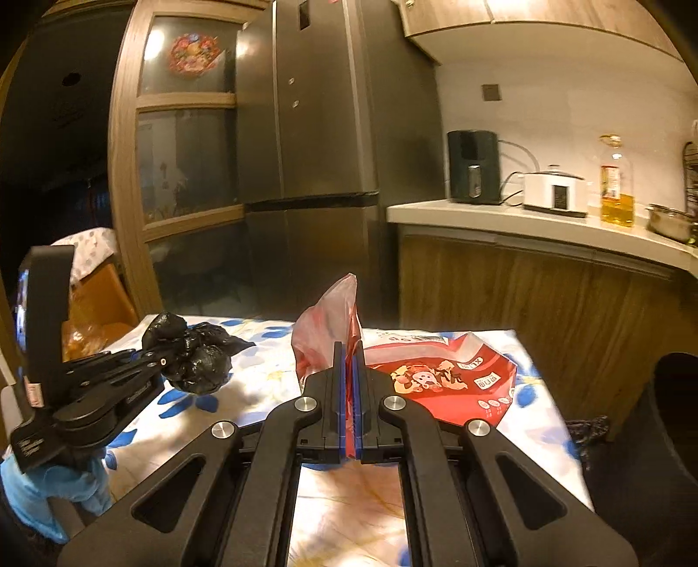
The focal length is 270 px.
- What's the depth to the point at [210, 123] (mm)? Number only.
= 1013
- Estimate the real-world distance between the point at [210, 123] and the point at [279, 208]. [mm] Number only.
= 630
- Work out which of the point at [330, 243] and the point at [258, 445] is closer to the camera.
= point at [258, 445]
